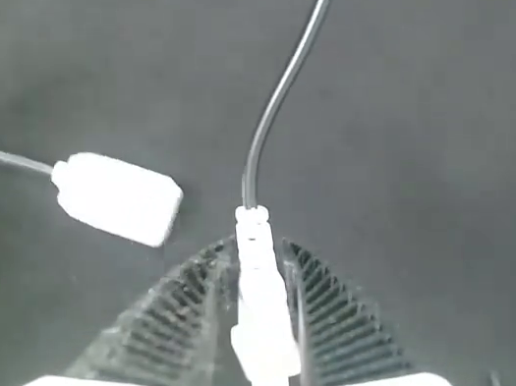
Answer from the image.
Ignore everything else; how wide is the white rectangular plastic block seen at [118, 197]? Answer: 0.037 meters
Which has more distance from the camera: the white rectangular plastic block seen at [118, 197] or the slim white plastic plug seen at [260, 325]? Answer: The white rectangular plastic block is more distant.
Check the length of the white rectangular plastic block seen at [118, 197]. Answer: Around 0.063 meters, longest side.
